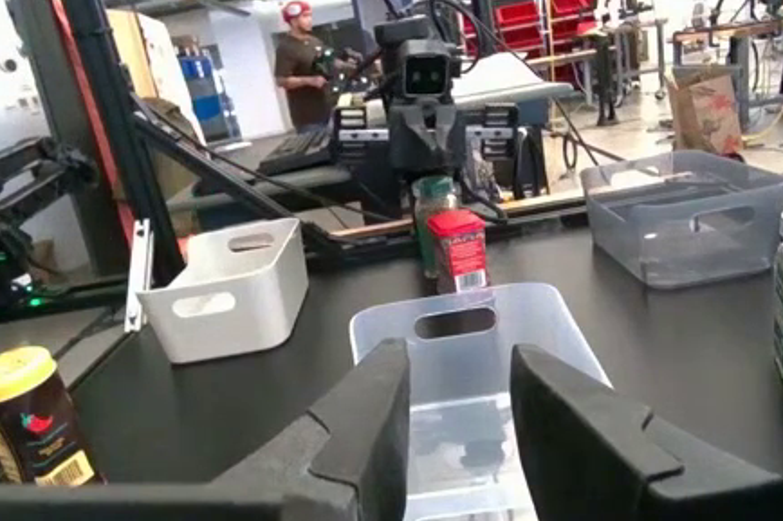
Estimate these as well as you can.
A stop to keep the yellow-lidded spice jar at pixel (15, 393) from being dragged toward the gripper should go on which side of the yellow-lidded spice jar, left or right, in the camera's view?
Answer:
Right
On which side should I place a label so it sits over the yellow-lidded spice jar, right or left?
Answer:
Left
